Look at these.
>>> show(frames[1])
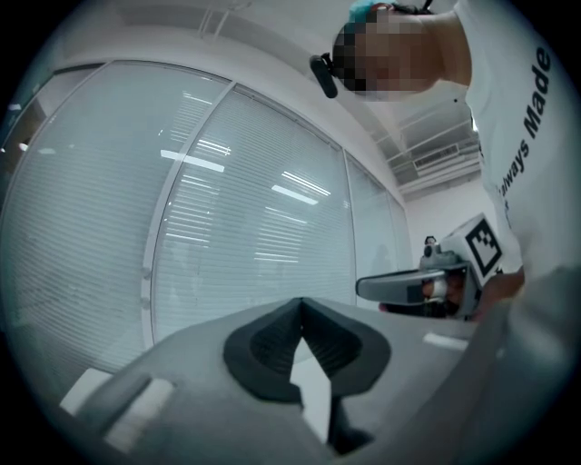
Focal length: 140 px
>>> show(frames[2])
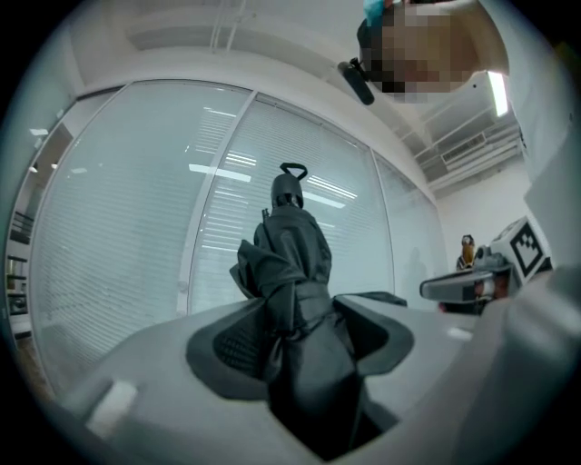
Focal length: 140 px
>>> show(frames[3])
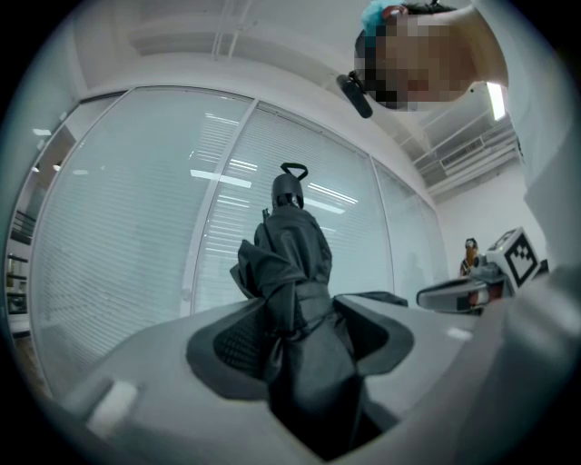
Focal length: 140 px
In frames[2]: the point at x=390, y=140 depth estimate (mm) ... 1687
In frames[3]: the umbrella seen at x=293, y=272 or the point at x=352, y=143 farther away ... point at x=352, y=143
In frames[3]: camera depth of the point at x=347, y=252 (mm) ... 709
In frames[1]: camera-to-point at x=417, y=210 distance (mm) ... 2512
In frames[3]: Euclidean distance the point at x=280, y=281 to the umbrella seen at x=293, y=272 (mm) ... 12
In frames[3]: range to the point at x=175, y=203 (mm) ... 382
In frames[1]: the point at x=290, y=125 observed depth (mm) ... 911
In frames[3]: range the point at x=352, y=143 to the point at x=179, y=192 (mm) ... 1424
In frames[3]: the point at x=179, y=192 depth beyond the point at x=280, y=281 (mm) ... 298
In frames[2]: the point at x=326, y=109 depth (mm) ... 1112
